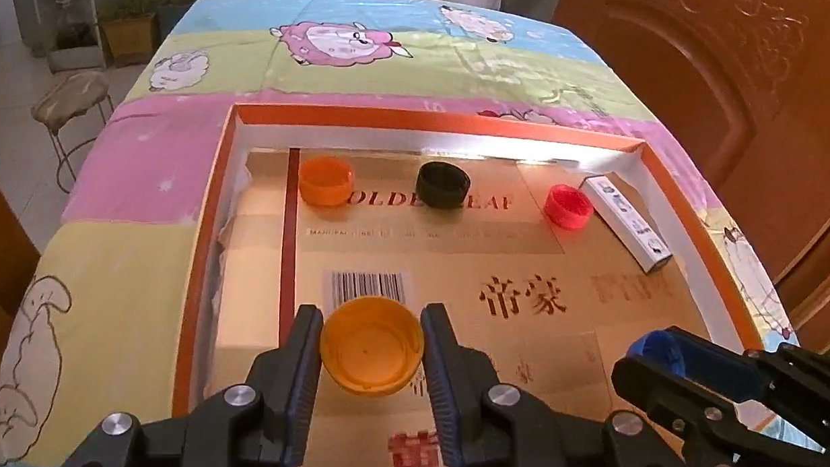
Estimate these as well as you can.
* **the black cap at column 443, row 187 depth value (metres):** 0.23
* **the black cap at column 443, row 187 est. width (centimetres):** 3
